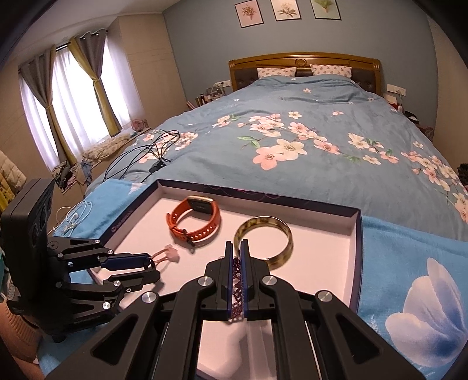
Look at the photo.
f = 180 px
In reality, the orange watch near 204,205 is 6.4 cm wide.
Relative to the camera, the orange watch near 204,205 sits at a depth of 22.4 cm.
